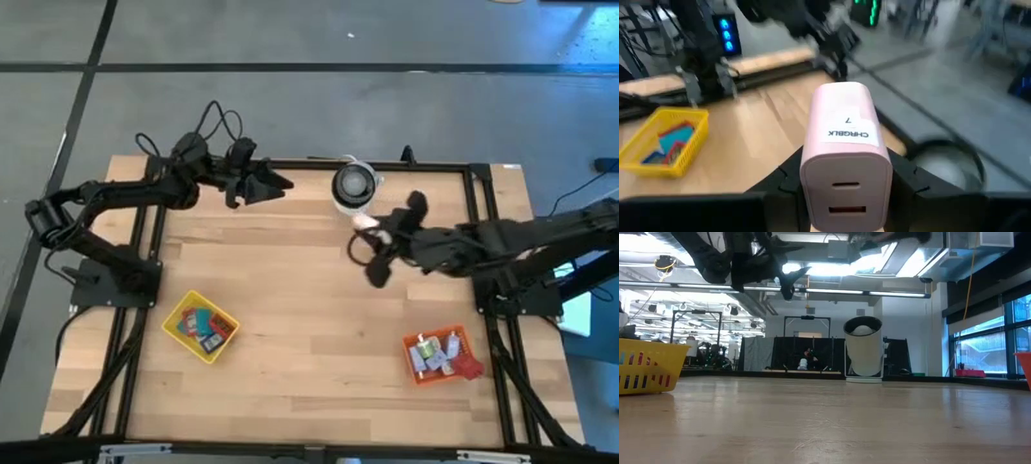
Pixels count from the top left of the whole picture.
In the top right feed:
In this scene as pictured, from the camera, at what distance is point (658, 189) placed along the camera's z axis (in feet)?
1.290

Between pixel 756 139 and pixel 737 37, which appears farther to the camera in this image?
pixel 737 37

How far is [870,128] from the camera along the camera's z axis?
7.2cm

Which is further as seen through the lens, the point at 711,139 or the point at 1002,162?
the point at 1002,162

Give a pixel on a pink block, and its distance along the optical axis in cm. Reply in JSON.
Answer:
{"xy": [843, 155], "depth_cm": 6.3}

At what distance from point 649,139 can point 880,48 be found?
2.900 m

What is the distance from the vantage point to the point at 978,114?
1.987 m

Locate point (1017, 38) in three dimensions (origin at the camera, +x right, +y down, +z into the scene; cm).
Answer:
(215.9, -85.0, 232.5)

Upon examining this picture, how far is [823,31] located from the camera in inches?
11.68

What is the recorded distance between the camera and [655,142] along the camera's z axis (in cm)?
44.1

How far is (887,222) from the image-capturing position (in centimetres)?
7.9

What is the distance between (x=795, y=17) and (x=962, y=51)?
138.16 inches

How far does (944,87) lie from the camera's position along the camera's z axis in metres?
2.306

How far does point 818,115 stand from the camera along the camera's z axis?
8.1 cm

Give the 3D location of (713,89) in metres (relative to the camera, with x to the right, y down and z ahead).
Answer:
(-0.306, -0.068, 0.579)

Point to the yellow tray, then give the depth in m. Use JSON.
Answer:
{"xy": [664, 142], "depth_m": 0.422}

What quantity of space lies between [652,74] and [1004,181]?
2.867 m

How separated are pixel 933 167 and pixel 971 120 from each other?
202.9cm

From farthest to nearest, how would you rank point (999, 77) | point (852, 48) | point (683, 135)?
point (999, 77) > point (683, 135) > point (852, 48)
